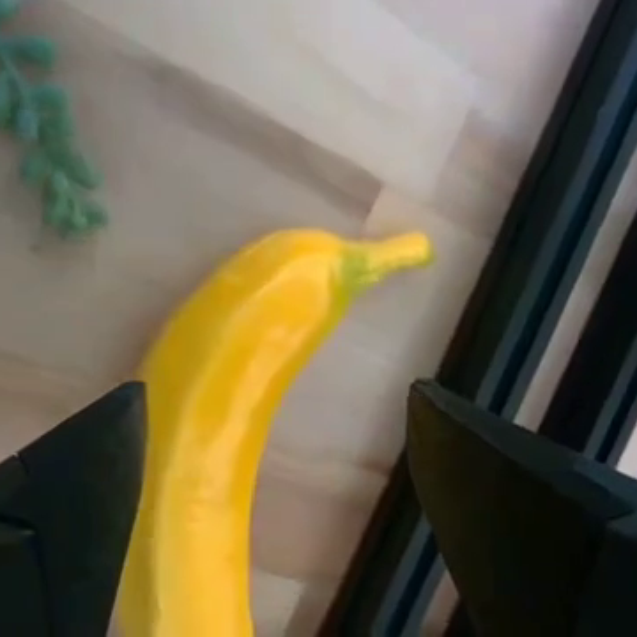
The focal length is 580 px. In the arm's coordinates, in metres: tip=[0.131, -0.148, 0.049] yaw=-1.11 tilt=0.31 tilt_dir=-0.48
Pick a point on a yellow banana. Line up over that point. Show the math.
Yellow banana: pixel (245, 333)
Going straight down, the gripper lands at: (225, 351)
Gap right in the picture ≈ 0.007 m
Gap up in the picture ≈ 0.004 m
Picture right, in the arm's axes = (cos(yaw), sin(yaw)) = (cos(-1.11), sin(-1.11)) = (0.445, -0.896)
Picture up, in the arm's axes = (-sin(yaw), cos(yaw)) = (0.896, 0.445)
Move = gap right · picture right + gap up · picture up = 0.007 · (0.445, -0.896) + 0.004 · (0.896, 0.445) = (0.007, -0.004) m
New position = tip + move = (0.131, -0.148) + (0.007, -0.004) = (0.138, -0.152) m
Length of the move = √(0.007² + (-0.004)²) = 0.008 m
Lined up before moving (within 0.02 m)? 0.008 < 0.02, so yes
